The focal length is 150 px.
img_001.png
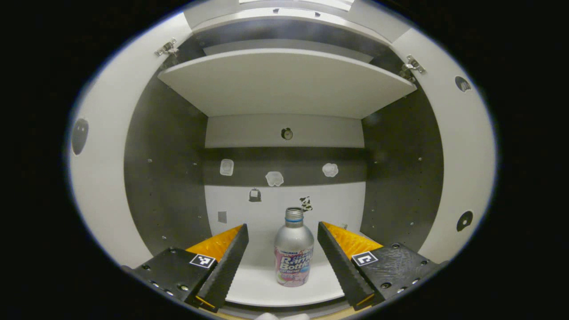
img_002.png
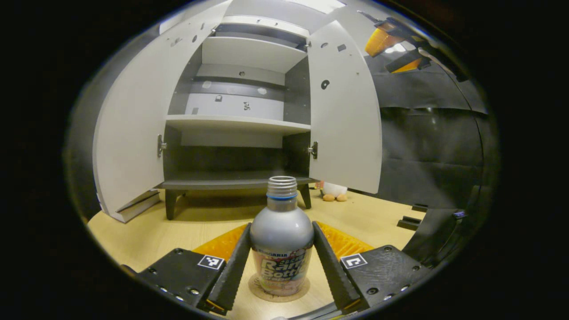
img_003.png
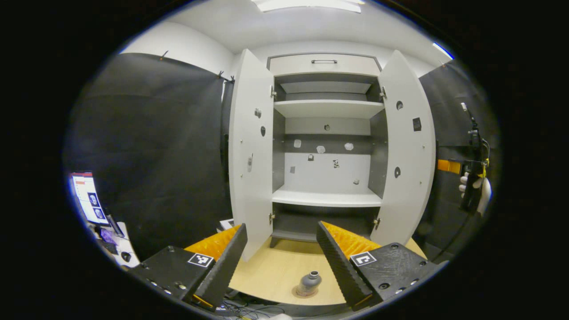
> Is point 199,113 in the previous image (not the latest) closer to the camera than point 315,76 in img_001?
No
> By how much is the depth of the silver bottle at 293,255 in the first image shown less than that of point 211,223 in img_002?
166 mm
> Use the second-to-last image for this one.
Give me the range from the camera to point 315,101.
439 mm
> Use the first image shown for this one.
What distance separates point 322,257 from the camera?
274 mm
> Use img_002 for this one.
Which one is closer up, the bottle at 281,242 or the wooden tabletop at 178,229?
The bottle
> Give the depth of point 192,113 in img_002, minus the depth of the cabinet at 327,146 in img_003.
-243 mm
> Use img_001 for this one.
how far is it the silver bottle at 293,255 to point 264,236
208 mm
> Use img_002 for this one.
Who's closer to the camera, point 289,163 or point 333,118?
Point 333,118
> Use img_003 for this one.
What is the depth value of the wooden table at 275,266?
440 mm
